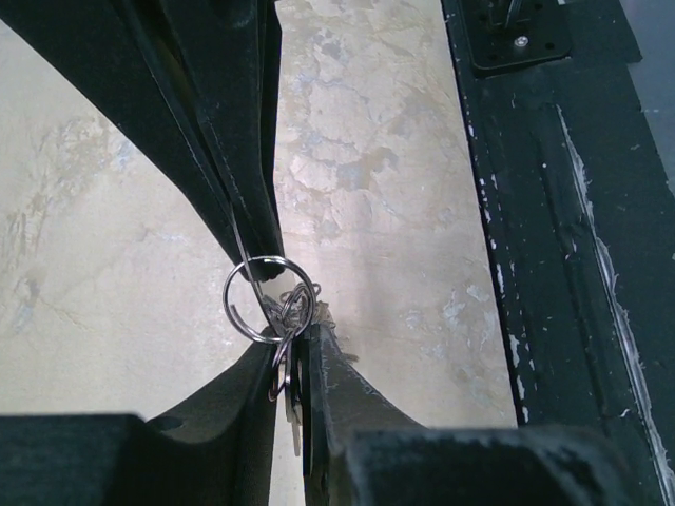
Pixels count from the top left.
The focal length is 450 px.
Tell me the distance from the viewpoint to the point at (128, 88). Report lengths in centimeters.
8.5
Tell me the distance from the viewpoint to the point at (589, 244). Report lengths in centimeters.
28.5
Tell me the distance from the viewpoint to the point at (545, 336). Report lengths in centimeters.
27.3
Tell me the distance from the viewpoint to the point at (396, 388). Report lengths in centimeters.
28.1
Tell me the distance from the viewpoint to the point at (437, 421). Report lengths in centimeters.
27.0
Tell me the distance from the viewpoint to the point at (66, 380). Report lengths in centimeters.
32.2
